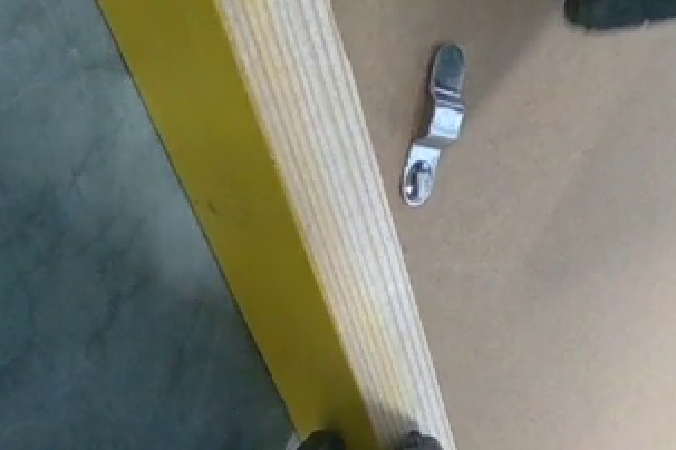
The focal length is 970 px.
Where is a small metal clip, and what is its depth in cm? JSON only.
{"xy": [451, 63], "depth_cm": 14.4}
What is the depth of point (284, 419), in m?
0.15
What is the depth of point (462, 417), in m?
0.19
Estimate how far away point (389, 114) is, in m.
0.14
